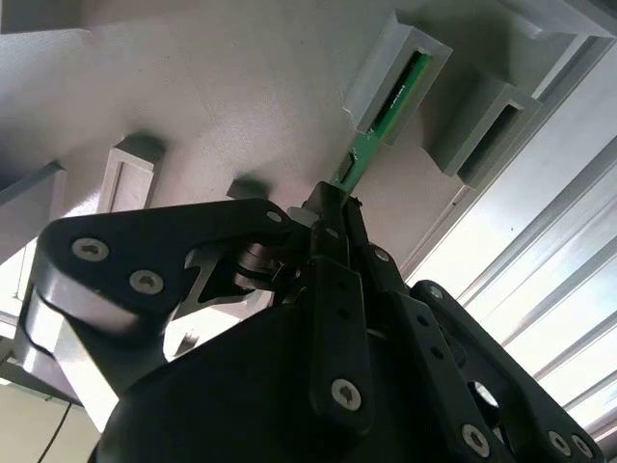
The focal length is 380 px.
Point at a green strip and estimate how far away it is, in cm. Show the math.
Pixel: (364, 145)
Opposite edges: (339, 187), (422, 54)
Apparent size = √((422 - 339)² + (187 - 54)²) = 157 px
Physical size ≈ 5.7 cm
Depth = focal length × physical size / apparent size = 380 × 5.7 / 157 = 13.8 cm
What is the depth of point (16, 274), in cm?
20.7
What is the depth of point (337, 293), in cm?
9.0
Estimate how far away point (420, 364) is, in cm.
8.0
